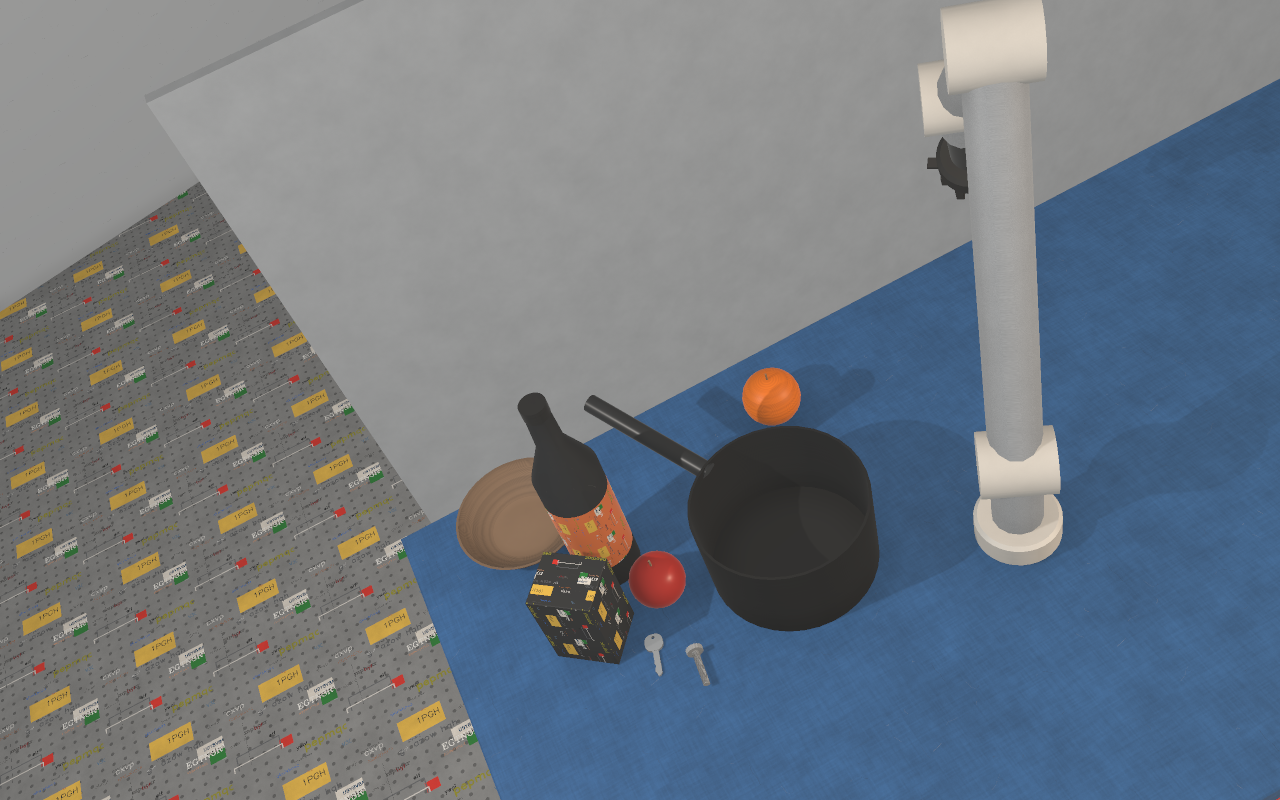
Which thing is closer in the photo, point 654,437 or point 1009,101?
point 1009,101

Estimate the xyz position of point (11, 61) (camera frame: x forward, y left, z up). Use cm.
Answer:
(317.7, 165.7, 89.2)

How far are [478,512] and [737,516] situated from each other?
0.330 m

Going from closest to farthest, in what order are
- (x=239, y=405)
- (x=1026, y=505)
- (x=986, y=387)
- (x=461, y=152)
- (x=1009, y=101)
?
(x=1009, y=101), (x=986, y=387), (x=1026, y=505), (x=461, y=152), (x=239, y=405)

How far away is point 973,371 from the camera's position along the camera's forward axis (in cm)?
148.6

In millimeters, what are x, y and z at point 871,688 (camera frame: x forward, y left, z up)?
(1258, -242, -301)

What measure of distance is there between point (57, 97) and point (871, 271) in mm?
2391

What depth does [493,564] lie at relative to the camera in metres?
1.451

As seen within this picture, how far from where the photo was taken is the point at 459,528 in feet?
4.879

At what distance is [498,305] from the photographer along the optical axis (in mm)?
1831

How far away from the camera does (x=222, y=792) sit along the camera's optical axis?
2.296 meters

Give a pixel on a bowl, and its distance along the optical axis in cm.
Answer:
(506, 520), 151.5 cm

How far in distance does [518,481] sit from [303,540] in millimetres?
1274

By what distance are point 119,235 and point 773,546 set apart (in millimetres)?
2859

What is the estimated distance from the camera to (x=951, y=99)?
110.7 centimetres

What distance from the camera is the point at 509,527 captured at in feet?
4.942

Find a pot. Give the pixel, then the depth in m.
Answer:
[775,520], 1.415 m

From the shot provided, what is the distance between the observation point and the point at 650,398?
6.908ft

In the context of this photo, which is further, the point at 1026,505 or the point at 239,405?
the point at 239,405
